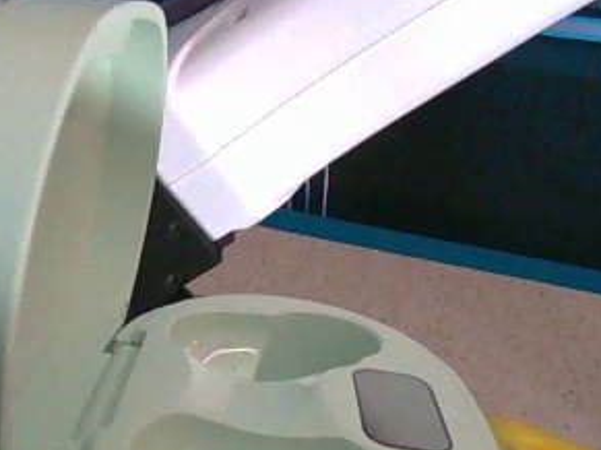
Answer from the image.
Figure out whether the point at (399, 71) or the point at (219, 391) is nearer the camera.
the point at (219, 391)
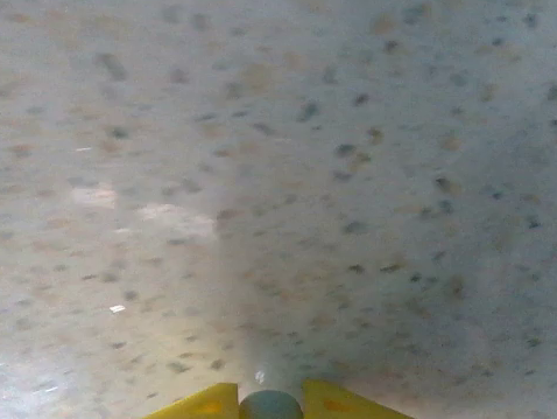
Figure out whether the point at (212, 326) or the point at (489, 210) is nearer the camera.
the point at (489, 210)
